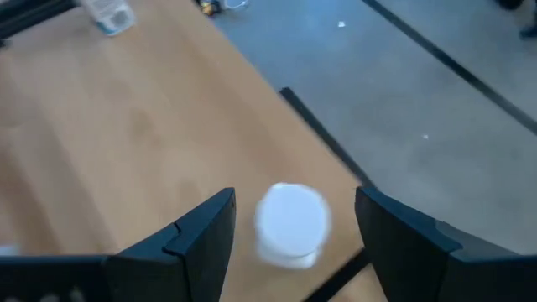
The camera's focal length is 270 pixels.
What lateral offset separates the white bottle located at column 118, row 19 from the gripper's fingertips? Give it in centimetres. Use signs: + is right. -18.1
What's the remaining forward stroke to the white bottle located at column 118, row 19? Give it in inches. 9.1
